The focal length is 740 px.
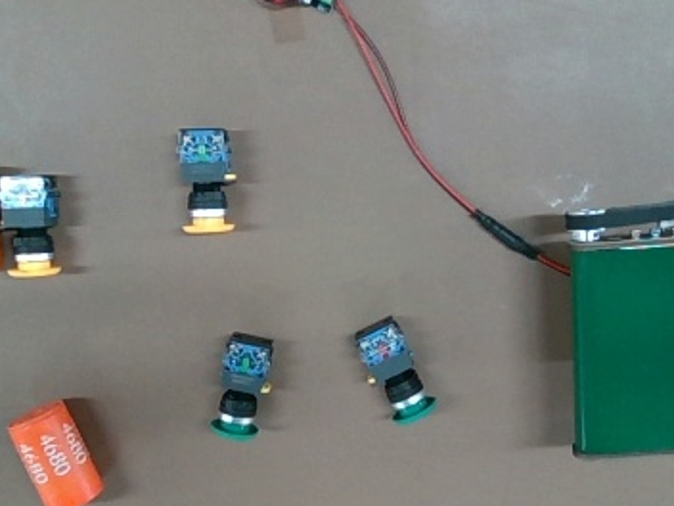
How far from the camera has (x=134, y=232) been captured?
0.58 m

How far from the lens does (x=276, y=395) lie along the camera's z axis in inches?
23.72

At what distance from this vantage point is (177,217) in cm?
58.2

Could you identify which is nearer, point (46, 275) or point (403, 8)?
point (403, 8)

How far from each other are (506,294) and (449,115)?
0.15 metres

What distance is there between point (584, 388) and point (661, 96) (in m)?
0.23

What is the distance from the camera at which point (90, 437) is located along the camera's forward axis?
24.06 inches

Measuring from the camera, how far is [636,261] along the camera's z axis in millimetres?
510

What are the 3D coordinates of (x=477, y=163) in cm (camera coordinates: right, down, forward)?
(10.8, -6.8, 56.9)

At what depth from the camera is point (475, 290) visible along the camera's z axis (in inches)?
23.02

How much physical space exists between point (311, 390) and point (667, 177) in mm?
323

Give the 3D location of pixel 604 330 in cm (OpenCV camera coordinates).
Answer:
(18.7, 5.4, 51.9)

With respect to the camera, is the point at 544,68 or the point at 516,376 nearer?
the point at 544,68

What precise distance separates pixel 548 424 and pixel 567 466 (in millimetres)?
40

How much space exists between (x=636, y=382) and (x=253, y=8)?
1.274 ft

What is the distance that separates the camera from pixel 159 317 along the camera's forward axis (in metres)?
0.59

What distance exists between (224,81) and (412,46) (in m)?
0.14

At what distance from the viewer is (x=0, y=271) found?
0.59 m

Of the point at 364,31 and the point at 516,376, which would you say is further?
the point at 516,376

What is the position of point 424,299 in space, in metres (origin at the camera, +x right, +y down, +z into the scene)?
(0.069, 0.037, 0.587)

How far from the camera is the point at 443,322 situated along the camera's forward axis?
1.935 feet
